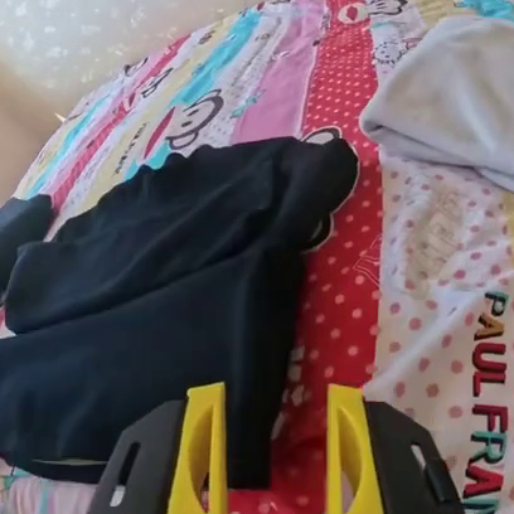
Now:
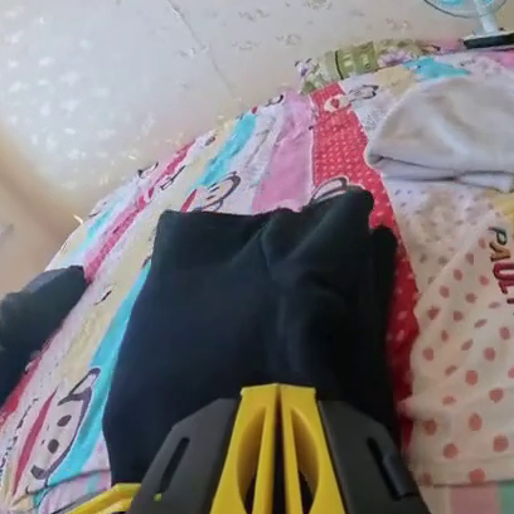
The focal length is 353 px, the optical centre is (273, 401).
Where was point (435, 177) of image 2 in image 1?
[447, 161]
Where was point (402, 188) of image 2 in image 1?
[401, 170]
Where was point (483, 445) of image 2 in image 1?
out of view
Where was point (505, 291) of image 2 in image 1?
[477, 391]
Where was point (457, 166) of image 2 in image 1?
[477, 160]
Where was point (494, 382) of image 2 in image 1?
out of view
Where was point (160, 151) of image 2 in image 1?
[150, 46]
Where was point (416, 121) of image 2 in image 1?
[435, 82]
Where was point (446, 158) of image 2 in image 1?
[464, 146]
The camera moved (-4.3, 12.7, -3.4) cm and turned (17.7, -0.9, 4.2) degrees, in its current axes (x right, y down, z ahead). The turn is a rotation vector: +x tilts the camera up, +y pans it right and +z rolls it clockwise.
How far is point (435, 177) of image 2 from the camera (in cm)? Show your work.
Same point in image 1: (447, 161)
Lens distortion: too large to triangulate
Depth by eye ≈ 34.6 cm
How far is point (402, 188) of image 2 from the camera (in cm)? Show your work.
Same point in image 1: (401, 170)
Lens distortion: too large to triangulate
Depth by eye ≈ 36.3 cm
